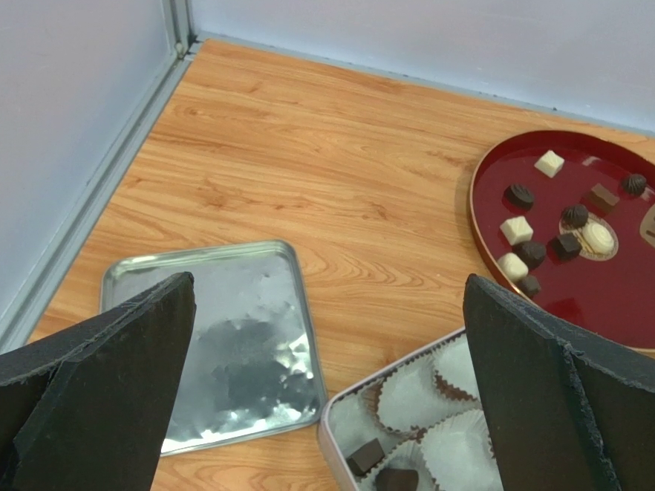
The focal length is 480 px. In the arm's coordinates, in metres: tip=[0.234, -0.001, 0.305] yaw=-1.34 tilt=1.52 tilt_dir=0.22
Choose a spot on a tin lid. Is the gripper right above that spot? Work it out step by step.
Tin lid: at (229, 346)
Spot straight below the gripper: (287, 471)
Gap right in the image ≈ -0.059 m
Gap up in the image ≈ 0.101 m
Image right, in the arm's axes = (cos(yaw), sin(yaw)) = (cos(-1.34), sin(-1.34)) = (0.229, -0.973)
Image up, in the arm's axes = (-sin(yaw), cos(yaw)) = (0.973, 0.229)
Move = gap right * image right + gap up * image up = -0.059 * (0.229, -0.973) + 0.101 * (0.973, 0.229) = (0.085, 0.081) m
New position = tip + move = (0.234, -0.001) + (0.085, 0.081) = (0.319, 0.080) m
Length of the move = sqrt(0.085^2 + 0.081^2) = 0.117 m
Lined up (within 0.02 m)? 0.117 >= 0.02, so no
